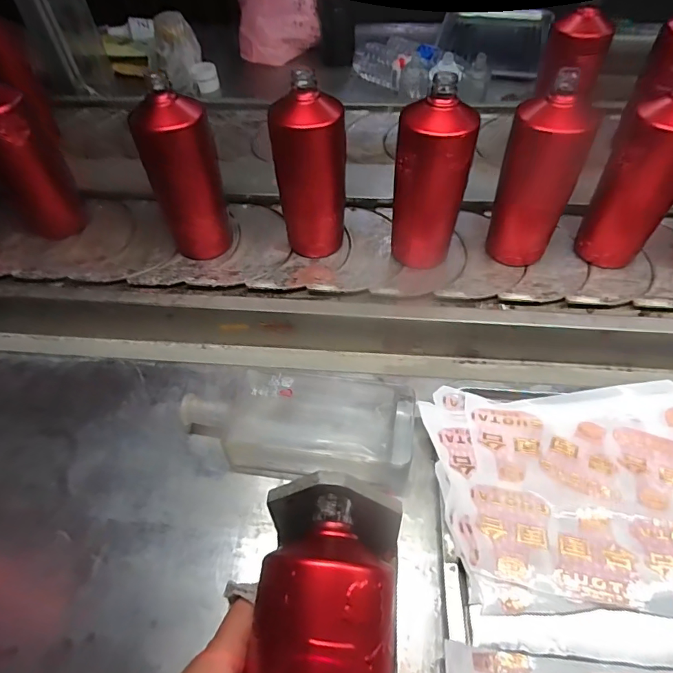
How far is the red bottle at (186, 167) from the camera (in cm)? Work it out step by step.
Edges: (151, 73), (218, 257)
True size ≈ 24.1 cm
Size in pixels = √((218 − 151)² + (257 − 73)²) = 196 px
Focal length ≈ 460 px
Distance from the camera = focal length × true size / size in pixels = 460 × 24.1 / 196 = 56.6 cm
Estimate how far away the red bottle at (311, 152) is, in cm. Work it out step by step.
Edges: (306, 68), (306, 258)
True size ≈ 23.3 cm
Size in pixels = 258 − 68 = 190 px
Distance from the camera = focal length × true size / size in pixels = 460 × 23.3 / 190 = 56.4 cm
